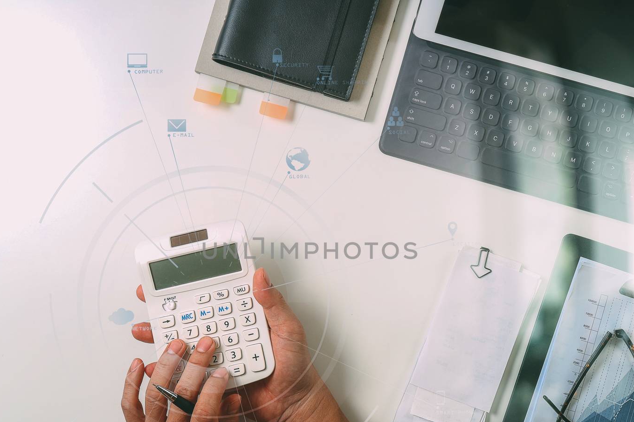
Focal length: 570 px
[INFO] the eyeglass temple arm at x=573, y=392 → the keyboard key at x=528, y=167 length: 22.2 centimeters
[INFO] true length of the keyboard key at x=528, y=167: 9.4 centimeters
